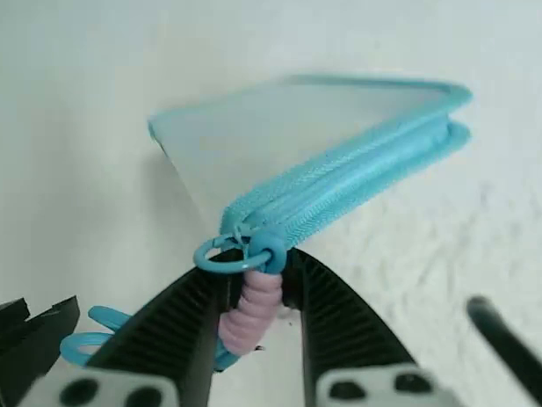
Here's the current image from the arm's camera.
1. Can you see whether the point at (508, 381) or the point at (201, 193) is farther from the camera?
point at (201, 193)
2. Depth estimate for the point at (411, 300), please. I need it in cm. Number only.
27.9
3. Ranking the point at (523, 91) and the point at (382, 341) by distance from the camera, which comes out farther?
point at (523, 91)
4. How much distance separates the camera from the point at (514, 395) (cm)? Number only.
25.1
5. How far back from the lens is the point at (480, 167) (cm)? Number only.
27.7
